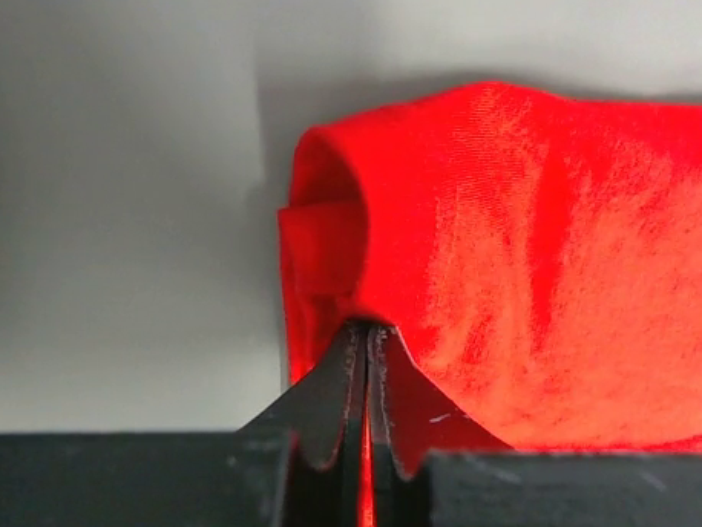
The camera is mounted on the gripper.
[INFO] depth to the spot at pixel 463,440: 1.3 in
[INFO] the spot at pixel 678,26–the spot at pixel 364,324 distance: 3.9 in
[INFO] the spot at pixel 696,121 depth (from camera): 5.6 in
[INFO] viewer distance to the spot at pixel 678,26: 5.3 in
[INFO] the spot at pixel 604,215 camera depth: 5.7 in
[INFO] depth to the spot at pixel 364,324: 5.3 in
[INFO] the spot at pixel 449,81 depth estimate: 5.1 in
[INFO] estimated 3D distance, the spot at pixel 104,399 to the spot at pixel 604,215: 5.1 in
